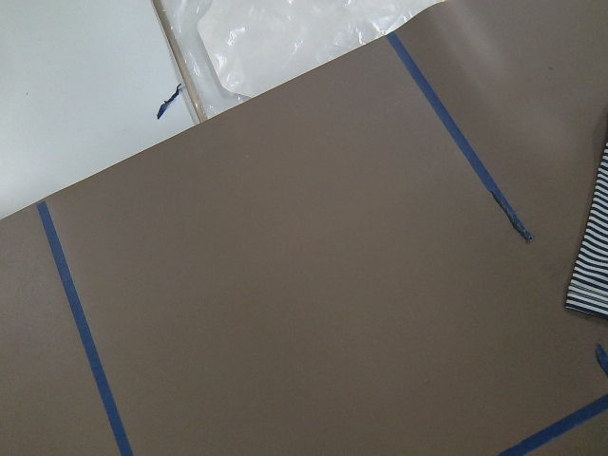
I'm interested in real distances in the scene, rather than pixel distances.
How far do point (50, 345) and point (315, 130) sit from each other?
328 millimetres

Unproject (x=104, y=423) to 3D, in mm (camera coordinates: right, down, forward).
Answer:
(-178, 172, 392)

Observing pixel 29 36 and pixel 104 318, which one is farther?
pixel 29 36

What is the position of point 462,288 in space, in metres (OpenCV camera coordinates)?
(0.142, 0.052, 0.398)

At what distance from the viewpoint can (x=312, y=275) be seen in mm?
412

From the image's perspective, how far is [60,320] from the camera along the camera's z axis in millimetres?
420

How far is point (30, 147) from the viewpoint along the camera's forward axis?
22.44 inches

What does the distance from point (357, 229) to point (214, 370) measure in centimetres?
18.5

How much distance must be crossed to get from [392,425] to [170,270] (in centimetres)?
24.5

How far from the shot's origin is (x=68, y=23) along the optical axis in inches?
24.35

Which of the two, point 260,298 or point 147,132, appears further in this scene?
point 147,132

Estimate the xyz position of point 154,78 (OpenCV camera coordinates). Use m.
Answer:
(-0.200, -0.203, 0.588)

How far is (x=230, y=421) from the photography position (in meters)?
0.386

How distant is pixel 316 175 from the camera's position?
43.6 centimetres

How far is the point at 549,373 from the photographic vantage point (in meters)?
0.375

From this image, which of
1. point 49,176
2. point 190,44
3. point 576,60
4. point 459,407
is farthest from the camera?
point 190,44

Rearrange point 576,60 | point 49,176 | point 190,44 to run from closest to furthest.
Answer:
1. point 576,60
2. point 49,176
3. point 190,44

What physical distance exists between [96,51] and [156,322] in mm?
409

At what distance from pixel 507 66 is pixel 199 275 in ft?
1.222

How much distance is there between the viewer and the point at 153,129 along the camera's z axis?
0.568 meters

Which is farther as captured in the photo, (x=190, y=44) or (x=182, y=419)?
(x=190, y=44)

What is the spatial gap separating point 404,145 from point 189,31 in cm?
35.9

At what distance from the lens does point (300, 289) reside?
41.0 cm
